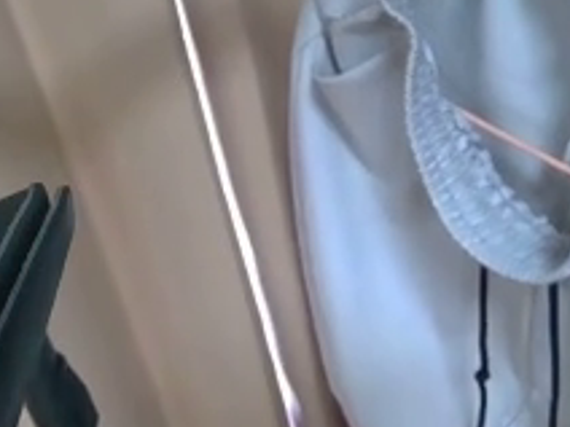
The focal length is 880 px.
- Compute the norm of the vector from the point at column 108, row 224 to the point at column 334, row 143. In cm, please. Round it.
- I'd say 21 cm.
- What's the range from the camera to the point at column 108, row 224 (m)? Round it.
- Around 0.69 m.
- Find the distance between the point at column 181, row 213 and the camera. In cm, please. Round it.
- It's 71 cm away.
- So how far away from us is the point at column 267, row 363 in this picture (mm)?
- 824 mm from the camera.
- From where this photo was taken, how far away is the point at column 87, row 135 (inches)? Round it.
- I'd estimate 25 in.
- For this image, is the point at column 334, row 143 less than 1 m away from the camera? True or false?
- True
